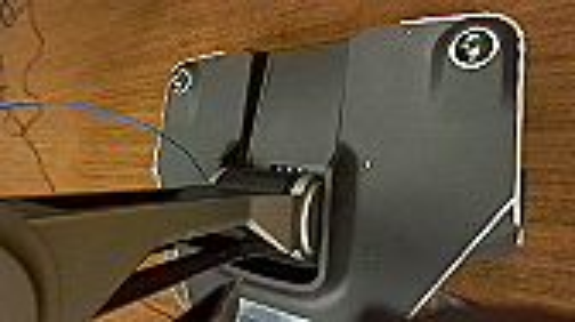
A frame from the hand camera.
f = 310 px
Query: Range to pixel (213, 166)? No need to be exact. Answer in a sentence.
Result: In this image, the depth of pixel (213, 166) is roughly 59 cm.
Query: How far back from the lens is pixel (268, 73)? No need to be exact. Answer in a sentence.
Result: The range from the camera to pixel (268, 73) is 62 cm.
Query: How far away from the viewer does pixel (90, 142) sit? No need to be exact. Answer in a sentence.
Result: The range from the camera to pixel (90, 142) is 119 cm.
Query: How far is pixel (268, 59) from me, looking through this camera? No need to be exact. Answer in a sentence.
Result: The image puts pixel (268, 59) at a depth of 62 cm.
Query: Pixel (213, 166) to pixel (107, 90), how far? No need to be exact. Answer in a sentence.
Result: Going straight from pixel (213, 166) to pixel (107, 90) covers 77 cm.
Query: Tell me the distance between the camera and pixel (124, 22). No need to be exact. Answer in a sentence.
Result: Along the camera's viewing axis, pixel (124, 22) is 110 cm out.
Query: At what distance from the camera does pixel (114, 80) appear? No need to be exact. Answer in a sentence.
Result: The image puts pixel (114, 80) at a depth of 110 cm.
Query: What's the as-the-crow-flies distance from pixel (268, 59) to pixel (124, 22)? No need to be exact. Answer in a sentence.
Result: In the real scene, pixel (268, 59) and pixel (124, 22) are separated by 78 cm, point to point.
